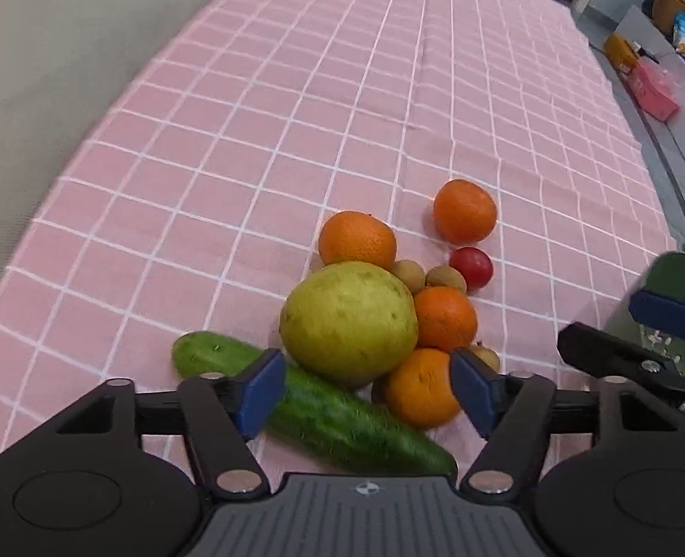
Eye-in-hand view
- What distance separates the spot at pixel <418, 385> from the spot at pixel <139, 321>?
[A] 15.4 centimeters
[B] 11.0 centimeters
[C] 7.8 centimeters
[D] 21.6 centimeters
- [A] 15.4 centimeters
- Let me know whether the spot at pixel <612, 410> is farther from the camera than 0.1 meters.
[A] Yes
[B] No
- [B] No
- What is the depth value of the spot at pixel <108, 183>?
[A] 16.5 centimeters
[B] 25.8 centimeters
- [B] 25.8 centimeters
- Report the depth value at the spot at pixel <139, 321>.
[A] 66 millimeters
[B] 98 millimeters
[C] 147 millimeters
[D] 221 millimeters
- [D] 221 millimeters
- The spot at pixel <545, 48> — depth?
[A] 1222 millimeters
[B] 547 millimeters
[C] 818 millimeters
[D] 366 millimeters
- [B] 547 millimeters
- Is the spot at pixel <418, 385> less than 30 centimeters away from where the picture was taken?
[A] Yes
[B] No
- [A] Yes
